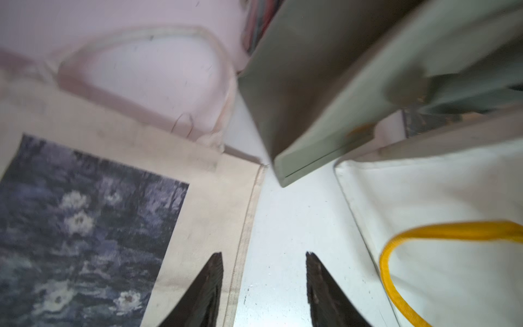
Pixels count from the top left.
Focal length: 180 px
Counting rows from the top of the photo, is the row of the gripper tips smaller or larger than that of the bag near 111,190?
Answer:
larger
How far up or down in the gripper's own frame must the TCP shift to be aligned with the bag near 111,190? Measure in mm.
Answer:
down 31 millimetres
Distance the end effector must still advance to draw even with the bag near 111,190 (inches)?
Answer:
about 4.2 inches
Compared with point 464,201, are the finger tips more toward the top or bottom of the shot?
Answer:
bottom
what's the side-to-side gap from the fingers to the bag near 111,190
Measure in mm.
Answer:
left 168 millimetres
